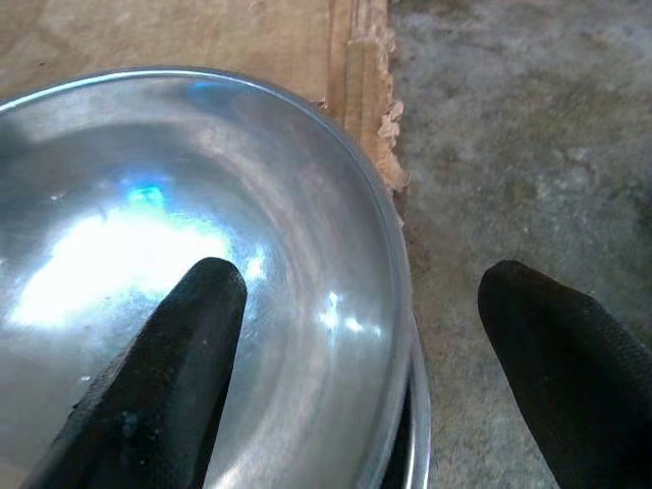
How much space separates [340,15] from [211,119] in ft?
0.440

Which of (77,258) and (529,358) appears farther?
(77,258)

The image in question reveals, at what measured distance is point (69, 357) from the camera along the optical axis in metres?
0.142

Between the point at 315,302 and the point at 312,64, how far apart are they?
134 millimetres

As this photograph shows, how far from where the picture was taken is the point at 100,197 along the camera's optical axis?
151 millimetres

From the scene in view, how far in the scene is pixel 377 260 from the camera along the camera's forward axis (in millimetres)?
111

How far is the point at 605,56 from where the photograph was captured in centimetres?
23.3

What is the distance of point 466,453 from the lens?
136 mm

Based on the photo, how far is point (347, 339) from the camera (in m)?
0.119

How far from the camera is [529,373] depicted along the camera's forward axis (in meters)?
0.081

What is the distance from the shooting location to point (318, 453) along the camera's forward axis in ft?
0.360

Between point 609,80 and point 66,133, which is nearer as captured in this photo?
point 66,133

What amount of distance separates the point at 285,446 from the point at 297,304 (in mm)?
43

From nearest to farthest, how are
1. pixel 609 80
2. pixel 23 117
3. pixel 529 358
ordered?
pixel 529 358, pixel 23 117, pixel 609 80

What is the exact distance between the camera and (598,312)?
0.239 feet

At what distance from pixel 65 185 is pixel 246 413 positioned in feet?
0.331

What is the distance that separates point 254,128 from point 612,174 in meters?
0.167

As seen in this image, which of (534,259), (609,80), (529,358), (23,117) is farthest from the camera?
(609,80)

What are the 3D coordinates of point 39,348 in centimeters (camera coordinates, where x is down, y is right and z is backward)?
(3.7, -9.7, -14.0)

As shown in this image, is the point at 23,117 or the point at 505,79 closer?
the point at 23,117

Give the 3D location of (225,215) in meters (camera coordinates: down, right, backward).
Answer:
(-0.009, -0.037, -0.152)

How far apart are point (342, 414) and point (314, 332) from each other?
2.9cm

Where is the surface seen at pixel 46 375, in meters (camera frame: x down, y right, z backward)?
(0.045, -0.093, -0.137)
